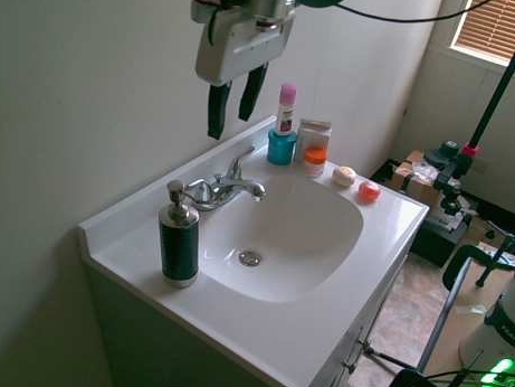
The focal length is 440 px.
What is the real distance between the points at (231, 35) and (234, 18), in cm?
2.0
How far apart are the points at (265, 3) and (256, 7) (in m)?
0.01
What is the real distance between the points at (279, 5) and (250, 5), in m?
0.04
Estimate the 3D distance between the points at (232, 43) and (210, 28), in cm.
3.7
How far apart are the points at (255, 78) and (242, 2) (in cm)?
14.2
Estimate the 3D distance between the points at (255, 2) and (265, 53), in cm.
10.0
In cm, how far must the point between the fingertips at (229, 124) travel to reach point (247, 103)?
4.7
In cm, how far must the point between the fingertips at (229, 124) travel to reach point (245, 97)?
5.1
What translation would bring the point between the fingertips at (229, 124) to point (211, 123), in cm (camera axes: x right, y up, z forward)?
-2.0, -1.2, -4.8
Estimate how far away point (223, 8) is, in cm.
49.9
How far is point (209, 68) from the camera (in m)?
0.53
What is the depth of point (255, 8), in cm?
53.0
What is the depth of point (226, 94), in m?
0.59
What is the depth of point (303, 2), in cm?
45.0
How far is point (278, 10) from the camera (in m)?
0.54
